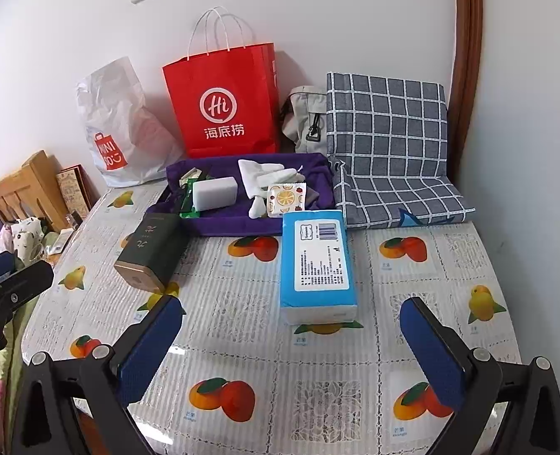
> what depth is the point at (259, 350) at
29.8 centimeters.
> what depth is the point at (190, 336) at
31.8 centimeters.
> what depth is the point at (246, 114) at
52.0 centimeters.
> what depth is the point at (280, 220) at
41.2 centimeters.
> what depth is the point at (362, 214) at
41.5 centimeters.
